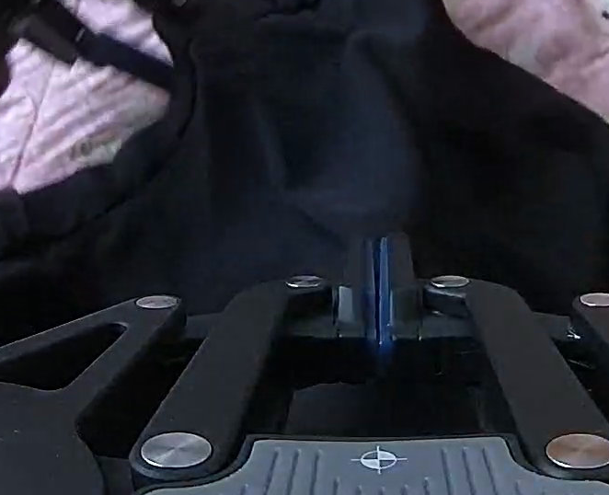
Tell me which of point (153, 366) and point (86, 121) is more distant from the lens.
point (86, 121)
At what distance from the camera does point (323, 350) appear? Give it in metres. Number only.
0.095
Which is nearer in depth, point (553, 394) or point (443, 294)?
point (553, 394)
Is it point (164, 451) or point (68, 132) that's closer to the camera?
point (164, 451)
If I drew a straight line from point (86, 121) to point (443, 294), how long would it be? Give it in metres. Number only.
0.265
How far do you reckon point (68, 132) is from point (553, 394)? Give it in metres. Number only.
0.296
